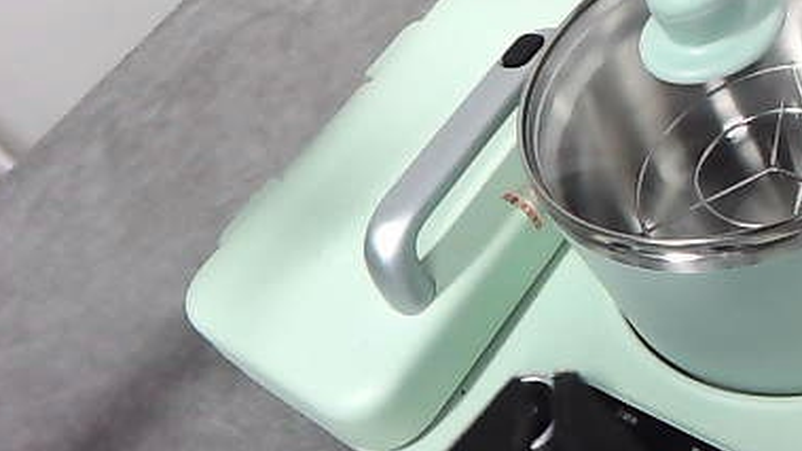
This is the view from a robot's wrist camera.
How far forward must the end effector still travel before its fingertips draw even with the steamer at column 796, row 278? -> ~14.9 cm
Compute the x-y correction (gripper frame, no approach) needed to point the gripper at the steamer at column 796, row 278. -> Right by 7.6 cm and down by 5.8 cm
